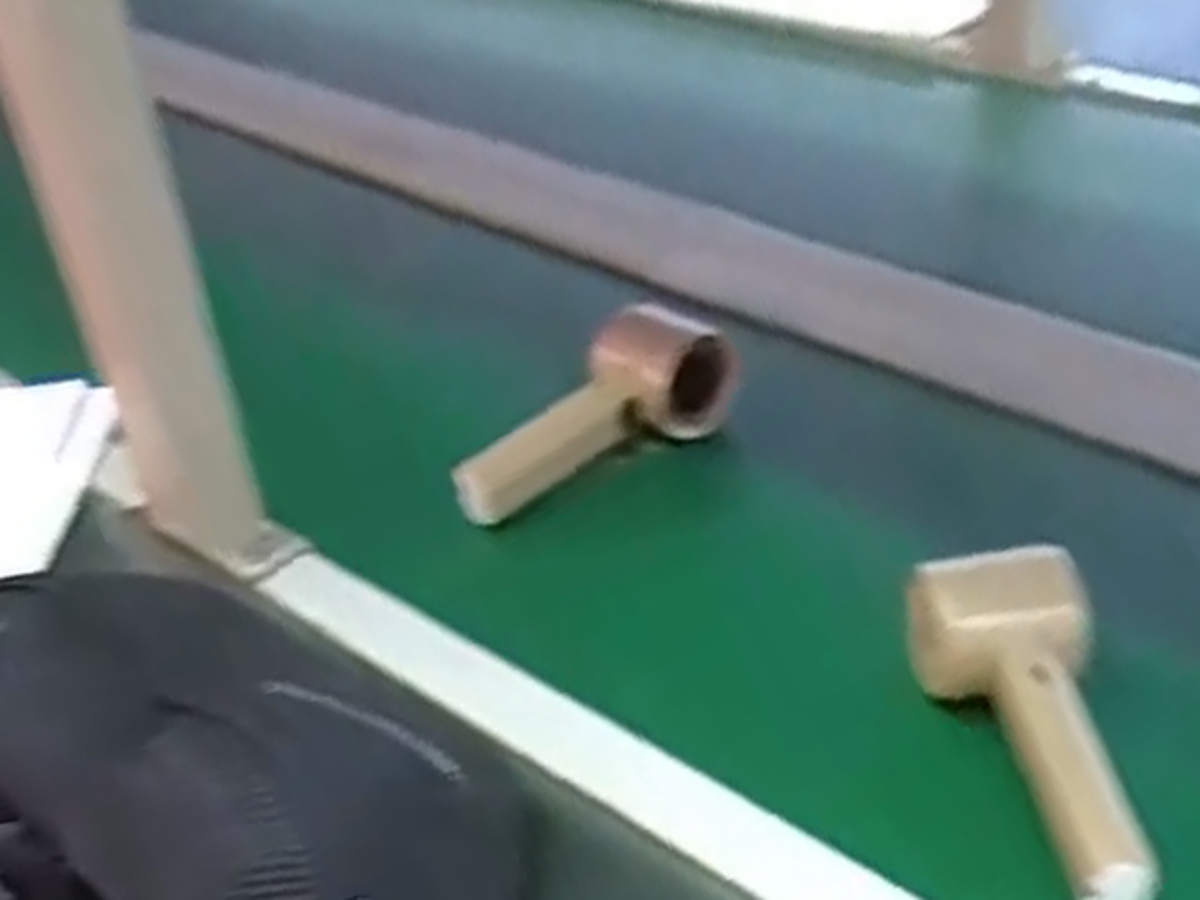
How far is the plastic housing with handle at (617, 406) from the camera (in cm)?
74.8
